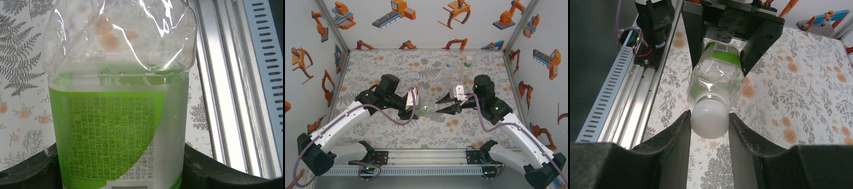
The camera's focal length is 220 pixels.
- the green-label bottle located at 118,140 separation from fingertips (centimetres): 7.9
